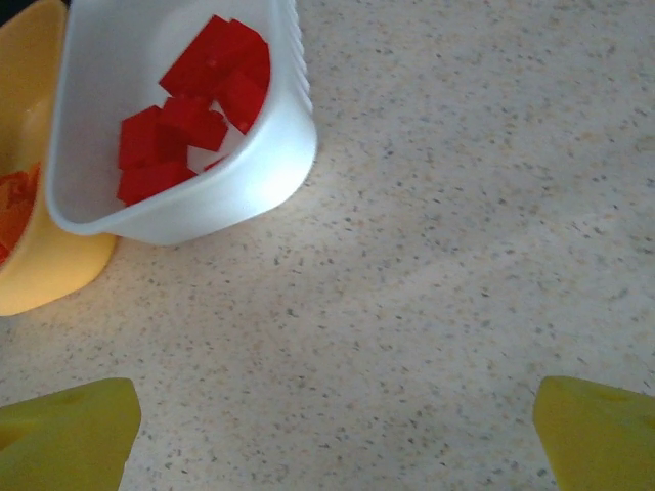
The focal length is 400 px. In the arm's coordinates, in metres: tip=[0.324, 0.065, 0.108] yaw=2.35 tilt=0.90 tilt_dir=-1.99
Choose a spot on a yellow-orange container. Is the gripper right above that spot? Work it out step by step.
Yellow-orange container: pixel (51, 263)
Where the gripper would land: (425, 398)
Offset right in the image: about -0.216 m
Offset up in the image: about 0.080 m
Image right, in the arm's axes = (cos(yaw), sin(yaw)) = (cos(2.35), sin(2.35)) = (-0.703, 0.711)
Image up, in the arm's axes = (-sin(yaw), cos(yaw)) = (-0.711, -0.703)
Move = offset right * image right + offset up * image up = -0.216 * (-0.703, 0.711) + 0.080 * (-0.711, -0.703) = (0.095, -0.210) m
New position = tip + move = (0.324, 0.065) + (0.095, -0.210) = (0.419, -0.145) m
Length of the move = sqrt(0.095^2 + (-0.210)^2) = 0.230 m
Lined up (within 0.02 m)? 0.230 >= 0.02, so no
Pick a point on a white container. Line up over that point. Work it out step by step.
White container: pixel (124, 45)
Where the gripper would land: (425, 398)
Offset right in the image: about -0.209 m
Offset up in the image: about 0.267 m
Image right, in the arm's axes = (cos(yaw), sin(yaw)) = (cos(2.35), sin(2.35)) = (-0.703, 0.711)
Image up, in the arm's axes = (-sin(yaw), cos(yaw)) = (-0.711, -0.703)
Move = offset right * image right + offset up * image up = -0.209 * (-0.703, 0.711) + 0.267 * (-0.711, -0.703) = (-0.043, -0.336) m
New position = tip + move = (0.324, 0.065) + (-0.043, -0.336) = (0.281, -0.271) m
Length of the move = sqrt((-0.043)^2 + (-0.336)^2) = 0.339 m
Already lined up (within 0.02 m)? 0.339 >= 0.02, so no
